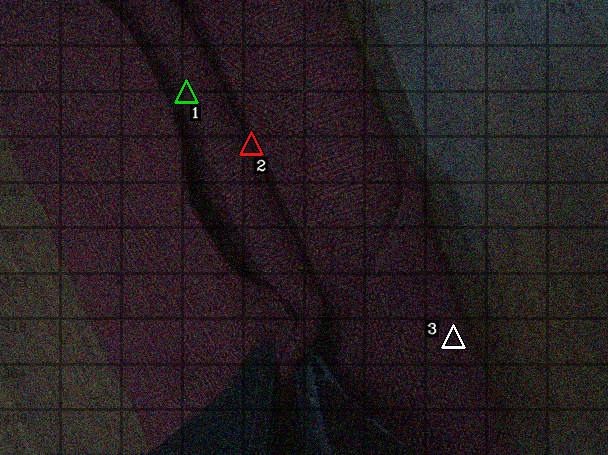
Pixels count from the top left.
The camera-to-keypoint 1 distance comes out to 5.3 inches.
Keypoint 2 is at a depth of 5.4 inches.
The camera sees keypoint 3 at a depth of 5.0 inches.
